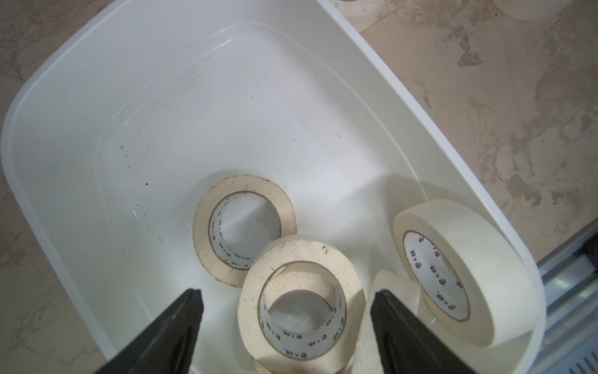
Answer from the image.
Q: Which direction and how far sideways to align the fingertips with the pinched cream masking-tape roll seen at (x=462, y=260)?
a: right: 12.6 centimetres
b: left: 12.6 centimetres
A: a: right: 12.6 centimetres
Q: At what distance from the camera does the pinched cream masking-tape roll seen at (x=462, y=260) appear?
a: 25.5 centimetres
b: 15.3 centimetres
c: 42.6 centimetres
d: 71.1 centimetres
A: b: 15.3 centimetres
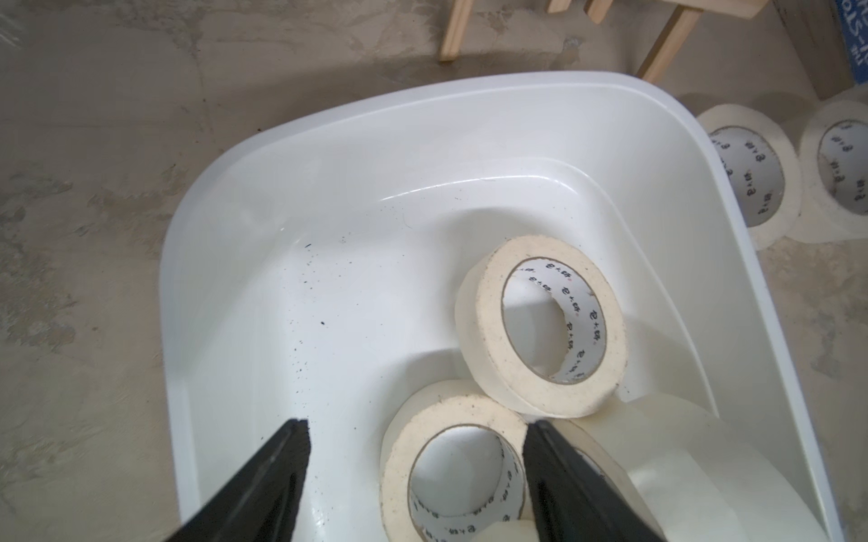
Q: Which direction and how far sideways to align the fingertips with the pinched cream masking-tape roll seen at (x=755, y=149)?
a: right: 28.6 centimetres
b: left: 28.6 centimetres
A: a: right: 28.6 centimetres
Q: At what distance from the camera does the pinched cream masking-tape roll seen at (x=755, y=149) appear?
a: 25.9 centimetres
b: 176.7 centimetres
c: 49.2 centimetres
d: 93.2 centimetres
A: a: 25.9 centimetres
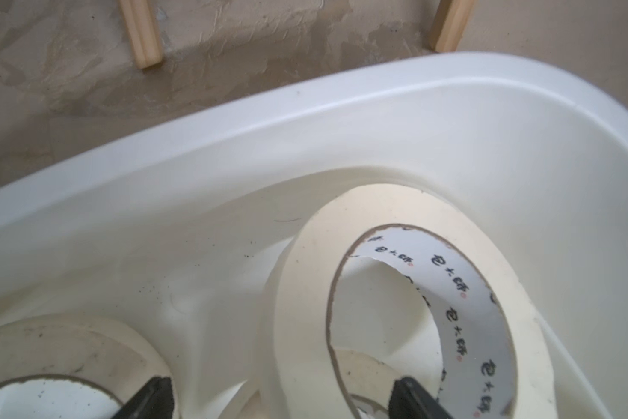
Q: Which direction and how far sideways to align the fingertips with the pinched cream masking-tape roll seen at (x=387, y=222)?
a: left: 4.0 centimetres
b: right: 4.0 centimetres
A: b: right: 4.0 centimetres
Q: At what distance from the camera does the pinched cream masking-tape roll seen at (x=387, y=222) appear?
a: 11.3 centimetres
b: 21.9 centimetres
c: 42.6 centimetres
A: a: 11.3 centimetres
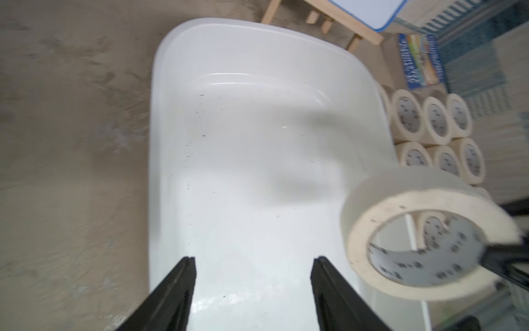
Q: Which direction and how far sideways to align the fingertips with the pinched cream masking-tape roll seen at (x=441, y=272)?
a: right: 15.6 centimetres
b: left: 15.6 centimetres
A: a: right: 15.6 centimetres
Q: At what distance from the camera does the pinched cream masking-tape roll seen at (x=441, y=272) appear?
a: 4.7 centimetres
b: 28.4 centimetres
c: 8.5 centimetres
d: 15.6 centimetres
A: d: 15.6 centimetres
